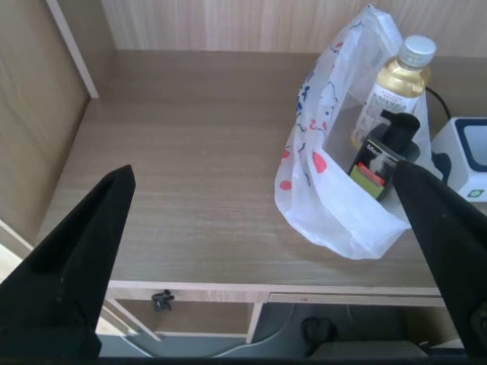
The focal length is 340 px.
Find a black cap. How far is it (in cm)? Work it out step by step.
Location: (406, 125)
Opposite edges: (385, 144), (404, 112)
Apparent span = √((404 − 385)² + (144 − 112)²) = 37 px
True span ≈ 4.0 cm
Distance from the camera = focal length × true span ÷ apparent span = 340 × 4.0 ÷ 37 = 36.8 cm
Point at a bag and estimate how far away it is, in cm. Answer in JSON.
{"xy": [354, 224], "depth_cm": 38.0}
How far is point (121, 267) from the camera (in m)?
0.422
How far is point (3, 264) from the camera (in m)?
0.494
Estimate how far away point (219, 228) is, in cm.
44.9
